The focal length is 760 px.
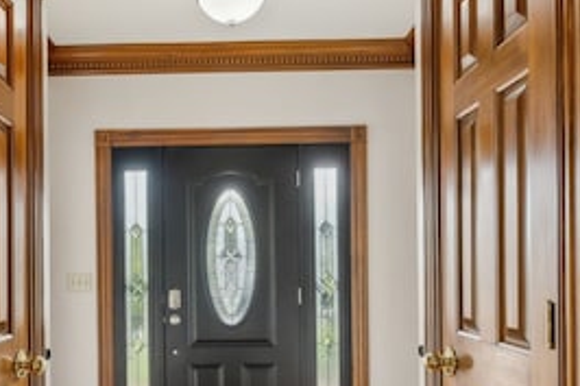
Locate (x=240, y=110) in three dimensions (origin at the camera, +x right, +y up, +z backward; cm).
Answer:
(-32, 50, -475)

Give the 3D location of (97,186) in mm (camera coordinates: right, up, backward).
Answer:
(-1200, 36, -4614)

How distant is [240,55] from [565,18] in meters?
3.45

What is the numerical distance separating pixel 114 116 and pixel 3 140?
9.18 ft

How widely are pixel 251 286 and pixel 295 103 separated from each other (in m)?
1.16

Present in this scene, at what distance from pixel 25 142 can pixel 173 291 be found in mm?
2609

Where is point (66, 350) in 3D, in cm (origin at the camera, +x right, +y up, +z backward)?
(-139, -97, -449)

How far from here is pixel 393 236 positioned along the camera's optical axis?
474 cm

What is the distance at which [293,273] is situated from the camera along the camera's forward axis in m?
4.67

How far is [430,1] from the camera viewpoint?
2.28 meters

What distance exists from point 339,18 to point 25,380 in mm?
2973

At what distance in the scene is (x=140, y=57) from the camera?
4681mm

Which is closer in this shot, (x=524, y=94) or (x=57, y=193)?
(x=524, y=94)

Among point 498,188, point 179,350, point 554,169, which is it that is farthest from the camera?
point 179,350

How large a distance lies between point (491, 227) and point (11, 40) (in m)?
1.33

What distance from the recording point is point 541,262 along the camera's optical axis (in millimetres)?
1465

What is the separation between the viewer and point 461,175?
203 cm

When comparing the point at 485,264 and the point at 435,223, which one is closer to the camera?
the point at 485,264

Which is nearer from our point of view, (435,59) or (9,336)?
(9,336)

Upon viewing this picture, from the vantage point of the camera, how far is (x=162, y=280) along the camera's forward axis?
461 centimetres

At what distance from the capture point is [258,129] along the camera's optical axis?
15.5 ft

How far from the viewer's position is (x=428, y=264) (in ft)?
7.33

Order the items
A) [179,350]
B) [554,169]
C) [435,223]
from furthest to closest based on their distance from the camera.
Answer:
1. [179,350]
2. [435,223]
3. [554,169]
